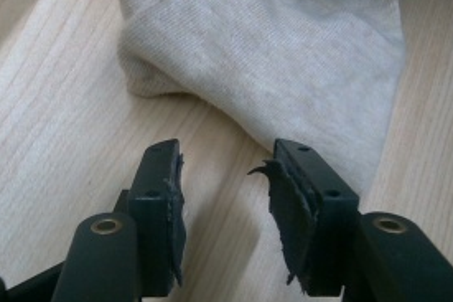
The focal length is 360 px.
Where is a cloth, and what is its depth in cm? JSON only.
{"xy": [323, 35], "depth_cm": 12.9}
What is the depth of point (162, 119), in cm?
12.3
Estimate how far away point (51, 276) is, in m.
0.065
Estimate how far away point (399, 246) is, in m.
0.063
